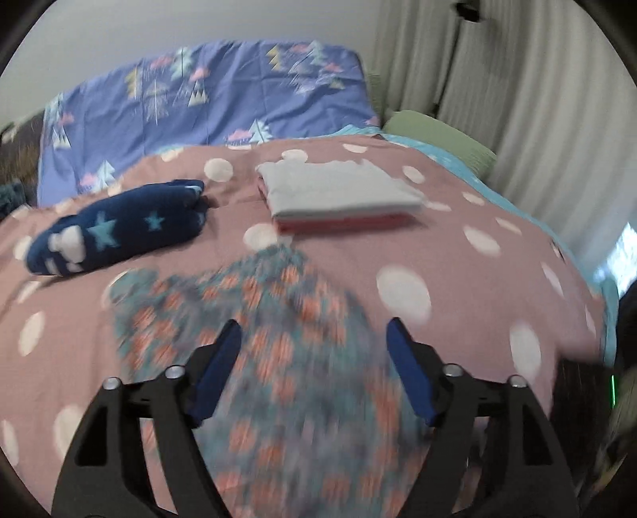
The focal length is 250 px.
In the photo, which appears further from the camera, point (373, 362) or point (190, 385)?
point (373, 362)

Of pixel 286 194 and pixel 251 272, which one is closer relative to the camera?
pixel 251 272

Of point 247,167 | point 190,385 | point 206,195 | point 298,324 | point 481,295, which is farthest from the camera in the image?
point 247,167

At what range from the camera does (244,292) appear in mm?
243

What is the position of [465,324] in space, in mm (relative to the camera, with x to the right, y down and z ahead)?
(169, 74, 231)

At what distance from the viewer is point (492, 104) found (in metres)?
0.693

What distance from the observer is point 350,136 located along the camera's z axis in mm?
745

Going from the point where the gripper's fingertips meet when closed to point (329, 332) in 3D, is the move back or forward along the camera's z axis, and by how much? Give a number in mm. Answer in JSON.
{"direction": "forward", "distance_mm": 85}

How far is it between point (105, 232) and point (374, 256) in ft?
1.248

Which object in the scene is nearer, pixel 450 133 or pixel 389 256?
pixel 389 256

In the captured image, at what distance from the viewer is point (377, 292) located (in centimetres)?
25.6

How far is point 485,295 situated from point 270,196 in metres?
0.312

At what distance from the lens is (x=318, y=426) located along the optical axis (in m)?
0.145

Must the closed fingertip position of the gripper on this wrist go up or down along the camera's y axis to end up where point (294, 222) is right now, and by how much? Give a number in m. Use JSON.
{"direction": "up", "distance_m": 0.080}

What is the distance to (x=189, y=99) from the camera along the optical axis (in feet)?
2.232

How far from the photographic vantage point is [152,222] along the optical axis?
10.98 inches

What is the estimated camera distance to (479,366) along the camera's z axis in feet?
0.646

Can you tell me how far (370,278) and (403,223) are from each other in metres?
0.143

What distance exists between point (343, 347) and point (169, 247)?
264 millimetres

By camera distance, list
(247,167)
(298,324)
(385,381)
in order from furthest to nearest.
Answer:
(247,167), (298,324), (385,381)

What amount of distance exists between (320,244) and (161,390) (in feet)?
0.851

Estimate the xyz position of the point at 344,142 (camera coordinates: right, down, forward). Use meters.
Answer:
(0.095, -0.368, 0.714)

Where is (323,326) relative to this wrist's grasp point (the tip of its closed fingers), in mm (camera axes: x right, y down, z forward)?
(8, 27, 89)

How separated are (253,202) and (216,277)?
0.721 feet

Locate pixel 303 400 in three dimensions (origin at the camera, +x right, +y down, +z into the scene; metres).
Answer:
(-0.009, 0.106, 0.161)

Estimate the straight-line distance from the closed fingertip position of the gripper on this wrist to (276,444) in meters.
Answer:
0.098

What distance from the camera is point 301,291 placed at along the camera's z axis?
0.250 meters
